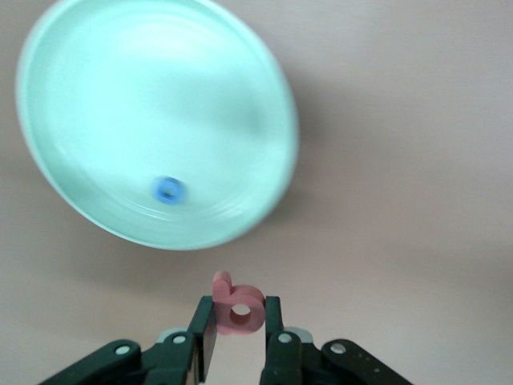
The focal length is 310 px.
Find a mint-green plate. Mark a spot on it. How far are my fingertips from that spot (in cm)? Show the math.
Where the fingertips would meet: pixel (239, 313), depth: about 16.4 cm
Mint-green plate: pixel (157, 110), depth: about 23.9 cm
Ahead = object depth - fingertip depth = 23.9 - 16.4 = 7.5 cm
Right of the fingertips: about -6.8 cm
Down from the fingertips: about -12.8 cm
Total distance = sqrt(ahead^2 + right^2 + down^2) = sqrt(7.5^2 + (-6.8)^2 + (-12.8)^2) = 16.3 cm
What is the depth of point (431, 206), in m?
0.279
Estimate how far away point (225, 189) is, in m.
0.268
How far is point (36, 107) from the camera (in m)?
0.223
